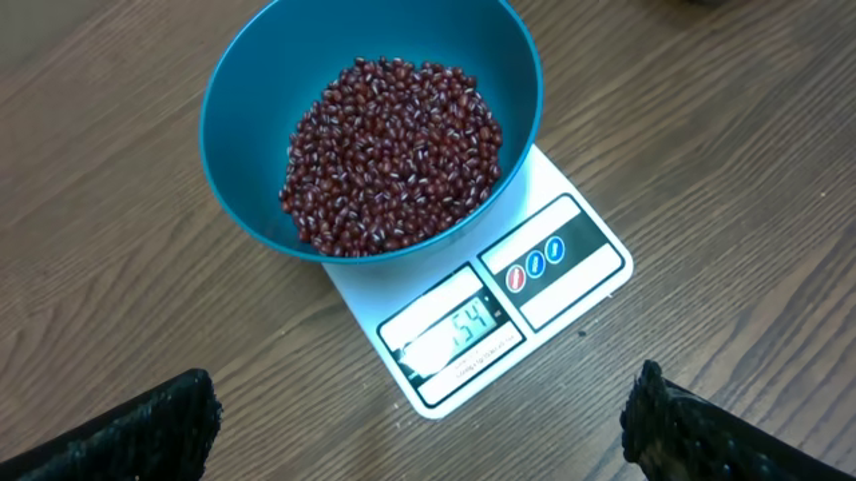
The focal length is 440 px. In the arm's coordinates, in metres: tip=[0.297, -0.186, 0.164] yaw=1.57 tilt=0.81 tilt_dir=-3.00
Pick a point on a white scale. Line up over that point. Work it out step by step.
White scale: pixel (459, 306)
Going straight down, the gripper lands at: (467, 398)
Error right in the picture: about -0.003 m
Error up in the picture: about 0.050 m
Picture right, in the arm's axes = (cos(yaw), sin(yaw)) = (cos(1.57), sin(1.57)) = (0.001, 1.000)
Picture up, in the arm's axes = (-sin(yaw), cos(yaw)) = (-1.000, 0.001)
Move = error right * picture right + error up * picture up = -0.003 * (0.001, 1.000) + 0.050 * (-1.000, 0.001) = (-0.050, -0.003) m
Target = tip + move = (0.297, -0.186) + (-0.050, -0.003) = (0.247, -0.189) m
Distance to move = sqrt((-0.050)^2 + (-0.003)^2) = 0.050 m
Already lined up (within 0.02 m)? 0.050 >= 0.02, so no
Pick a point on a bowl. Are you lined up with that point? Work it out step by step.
Bowl: pixel (301, 40)
Going straight down, the gripper lands at: (467, 398)
Error right in the picture: about -0.090 m
Error up in the picture: about 0.198 m
Picture right, in the arm's axes = (cos(yaw), sin(yaw)) = (cos(1.57), sin(1.57)) = (0.001, 1.000)
Picture up, in the arm's axes = (-sin(yaw), cos(yaw)) = (-1.000, 0.001)
Move = error right * picture right + error up * picture up = -0.090 * (0.001, 1.000) + 0.198 * (-1.000, 0.001) = (-0.198, -0.090) m
Target = tip + move = (0.297, -0.186) + (-0.198, -0.090) = (0.099, -0.276) m
Distance to move = sqrt((-0.198)^2 + (-0.090)^2) = 0.217 m
Lined up (within 0.02 m)? 0.217 >= 0.02, so no
